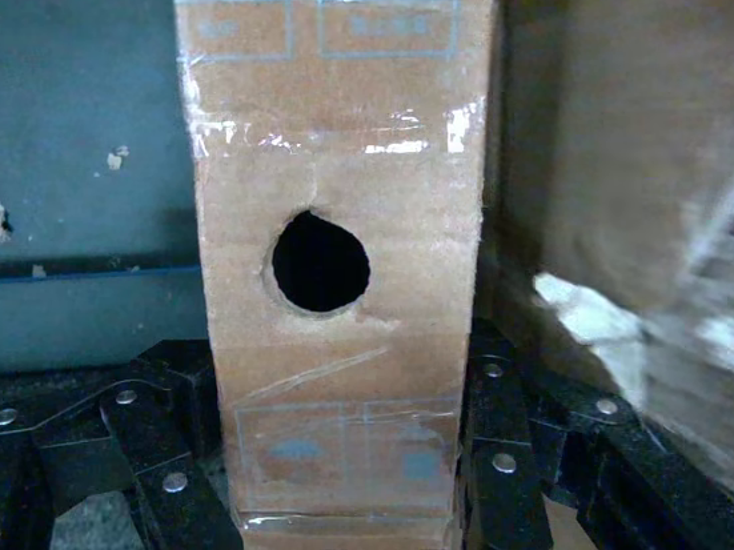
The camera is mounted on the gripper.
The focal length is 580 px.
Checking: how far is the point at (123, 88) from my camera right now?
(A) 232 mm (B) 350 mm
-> (A) 232 mm
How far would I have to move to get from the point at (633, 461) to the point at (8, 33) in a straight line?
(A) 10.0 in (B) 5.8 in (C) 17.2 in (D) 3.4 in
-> (A) 10.0 in
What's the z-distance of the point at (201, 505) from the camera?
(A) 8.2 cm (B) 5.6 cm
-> (A) 8.2 cm
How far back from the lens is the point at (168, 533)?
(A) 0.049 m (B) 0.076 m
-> (B) 0.076 m
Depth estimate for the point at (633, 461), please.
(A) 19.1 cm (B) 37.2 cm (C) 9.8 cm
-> (C) 9.8 cm
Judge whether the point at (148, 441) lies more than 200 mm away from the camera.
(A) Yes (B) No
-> (B) No
